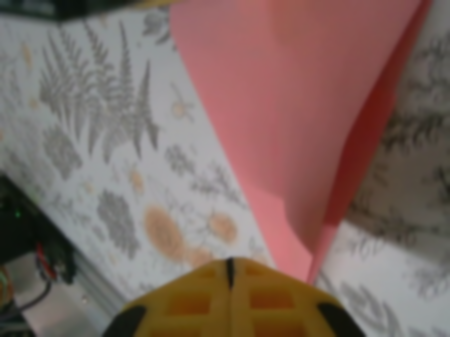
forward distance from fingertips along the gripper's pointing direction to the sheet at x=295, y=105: 3 cm
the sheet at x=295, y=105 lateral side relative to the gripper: right
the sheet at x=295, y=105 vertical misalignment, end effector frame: up by 5 cm
